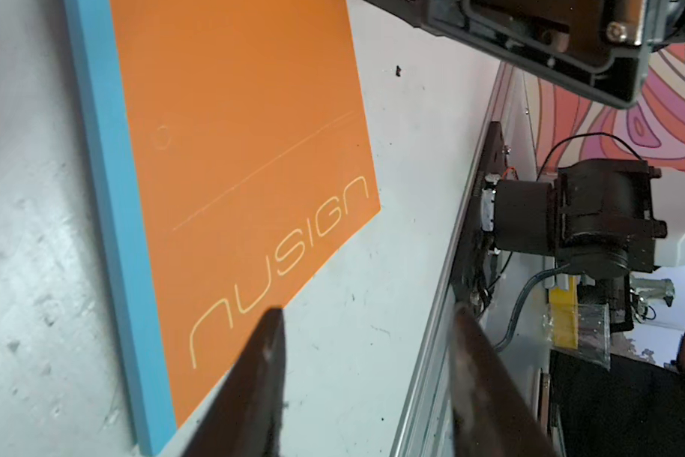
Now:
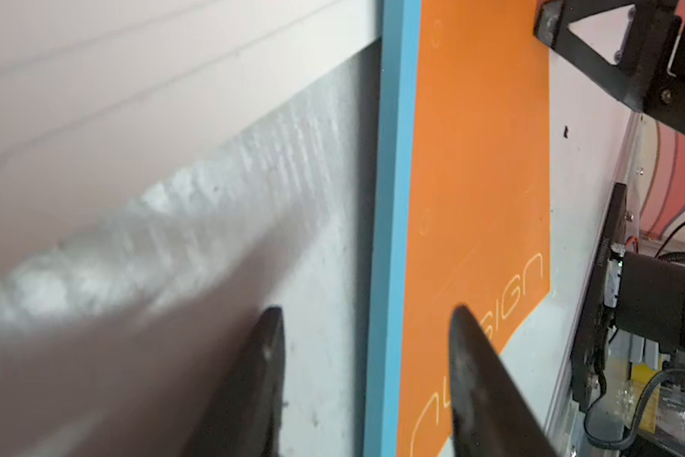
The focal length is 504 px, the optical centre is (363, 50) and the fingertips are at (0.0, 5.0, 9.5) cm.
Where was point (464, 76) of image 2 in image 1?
[208, 10]
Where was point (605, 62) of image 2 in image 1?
out of view
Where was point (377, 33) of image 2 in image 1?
out of view
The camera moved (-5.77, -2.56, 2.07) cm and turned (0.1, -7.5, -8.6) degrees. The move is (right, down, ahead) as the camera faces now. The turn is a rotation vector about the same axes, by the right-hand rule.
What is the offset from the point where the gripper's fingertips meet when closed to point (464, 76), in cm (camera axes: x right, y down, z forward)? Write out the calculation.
In image 1: (208, 10)
Lens distortion: small
With the camera's turn undone = (208, 10) rotated by (-0.1, 7.5, 8.6) degrees = (285, -5)
Disparity in x = 285 − 464 = -179 px
Pixels from centre = 285 − 363 = -78 px
Depth = (focal length × move right − pixels from centre × move ahead) / disparity = (504 × (-5.77) − (-78) × 2.07) / (-179) = (-2908.08 − (-161.46)) / (-179) = -2746.62 / (-179) = 15.3 cm
Right of the camera = (x − centre x) × depth / focal length = (464 − 363) × 15.3 / 504 = 3.1 cm
Down from the camera = (y − centre y) × depth / focal length = (76 − 50) × 15.3 / 504 = 0.8 cm
Offset = (right, down, depth) − fingertips = (3.1, 0.8, 15.3) − (0.0, 5.0, 9.5) = (3.1, -4.2, 5.8) cm
Between the fingers? no
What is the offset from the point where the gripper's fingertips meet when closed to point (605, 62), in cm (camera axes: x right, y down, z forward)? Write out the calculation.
In image 1: out of view, so can't triangulate
Depth ≈ 22.9 cm
Right of the camera = (x − centre x) × depth / focal length = (605 − 363) × 22.9 / 504 = 11.0 cm
Down from the camera = (y − centre y) × depth / focal length = (62 − 50) × 22.9 / 504 = 0.5 cm
Offset = (right, down, depth) − fingertips = (11.0, 0.5, 22.9) − (0.0, 5.0, 9.5) = (11.0, -4.5, 13.4) cm
Between the fingers? no
